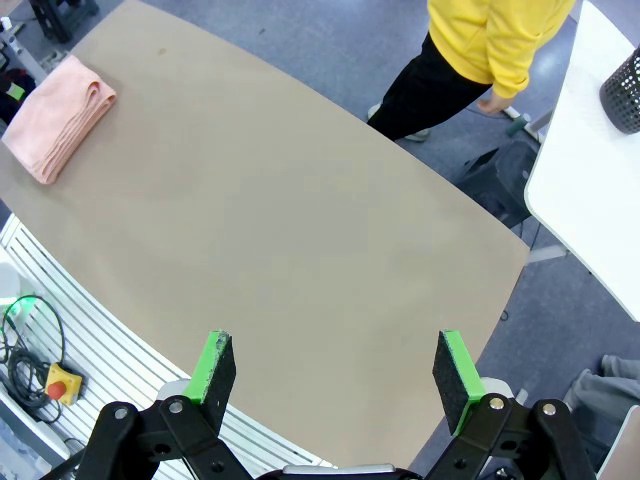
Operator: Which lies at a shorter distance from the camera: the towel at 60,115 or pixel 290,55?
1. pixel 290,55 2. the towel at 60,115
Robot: 2. the towel at 60,115
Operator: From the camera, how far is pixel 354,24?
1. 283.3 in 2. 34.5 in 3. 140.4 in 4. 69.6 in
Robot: 4. 69.6 in
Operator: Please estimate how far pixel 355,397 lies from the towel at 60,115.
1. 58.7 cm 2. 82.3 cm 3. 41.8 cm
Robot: 2. 82.3 cm
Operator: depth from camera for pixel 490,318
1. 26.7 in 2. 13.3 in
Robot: 1. 26.7 in
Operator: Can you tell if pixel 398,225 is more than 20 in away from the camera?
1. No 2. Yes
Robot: 2. Yes
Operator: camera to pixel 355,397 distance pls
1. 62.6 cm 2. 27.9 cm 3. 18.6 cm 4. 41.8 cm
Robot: 1. 62.6 cm
